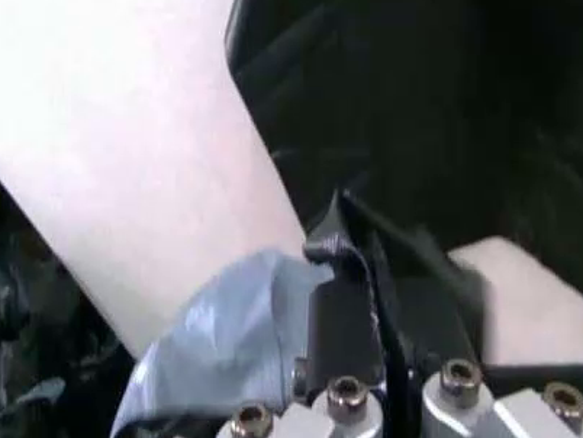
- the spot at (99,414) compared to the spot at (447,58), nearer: the spot at (447,58)
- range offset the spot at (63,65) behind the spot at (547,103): 195 mm
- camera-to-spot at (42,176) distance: 635 mm
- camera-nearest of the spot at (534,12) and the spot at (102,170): the spot at (534,12)
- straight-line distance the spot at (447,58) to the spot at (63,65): 397 mm
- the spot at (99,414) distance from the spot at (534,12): 705 mm
